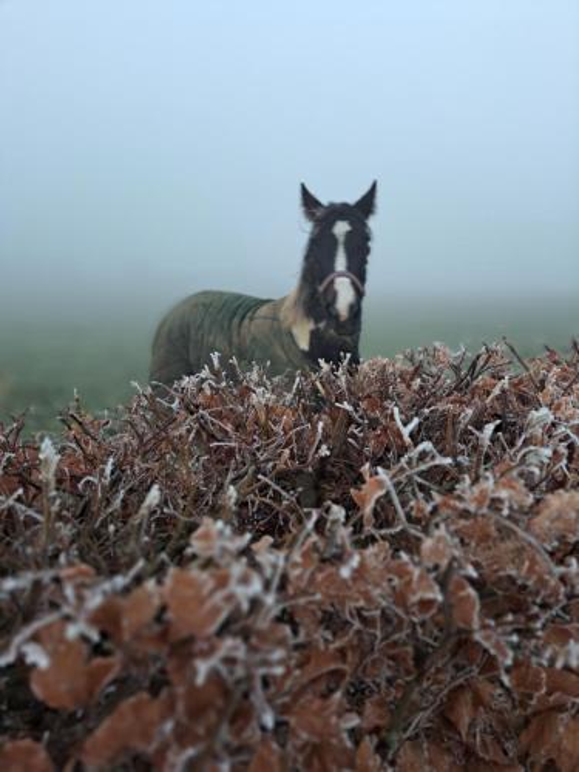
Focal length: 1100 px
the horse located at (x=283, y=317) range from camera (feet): 16.5
